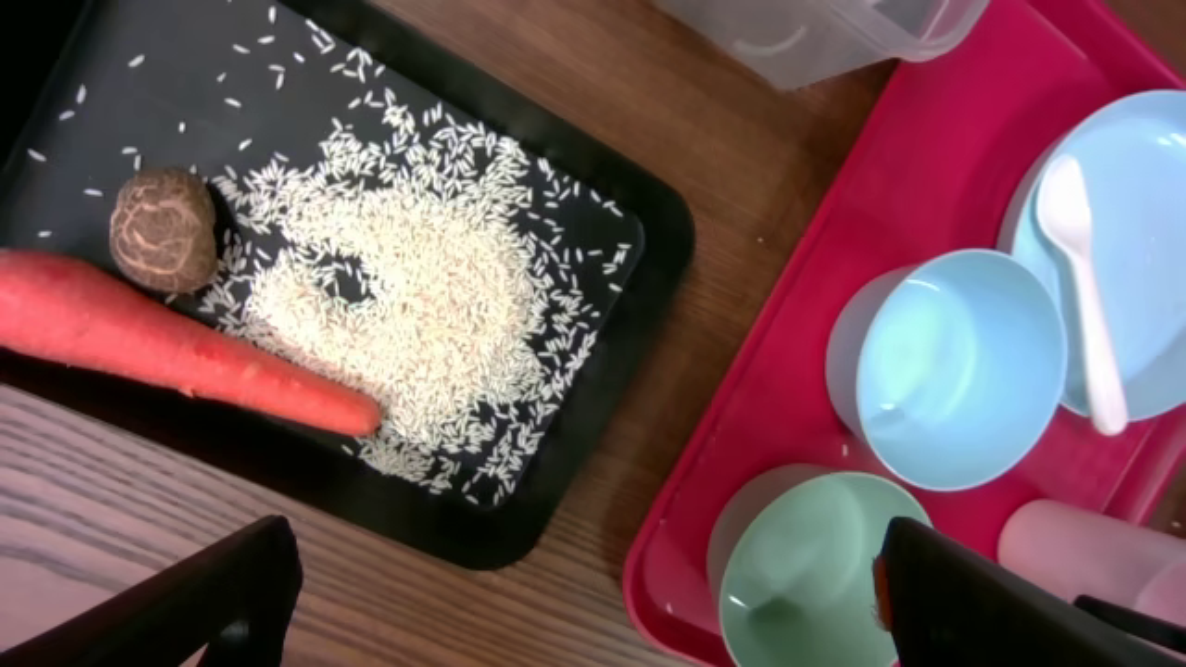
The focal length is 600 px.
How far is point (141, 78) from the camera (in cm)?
24.2
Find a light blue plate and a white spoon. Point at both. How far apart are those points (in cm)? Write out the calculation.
Light blue plate: at (1125, 145), depth: about 34.2 cm
White spoon: at (1064, 206), depth: about 32.4 cm
Gap in the image plane: about 6.3 cm
Depth gap = 34.2 - 32.4 = 1.8 cm
Total distance = sqrt(gap in the image plane^2 + depth gap^2) = sqrt(6.3^2 + 1.8^2) = 6.6 cm
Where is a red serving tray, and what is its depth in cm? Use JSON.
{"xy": [977, 108], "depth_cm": 32.3}
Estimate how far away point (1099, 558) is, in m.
0.309
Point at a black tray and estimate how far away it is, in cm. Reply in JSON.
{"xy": [479, 536], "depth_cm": 29.0}
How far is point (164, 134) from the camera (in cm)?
24.6
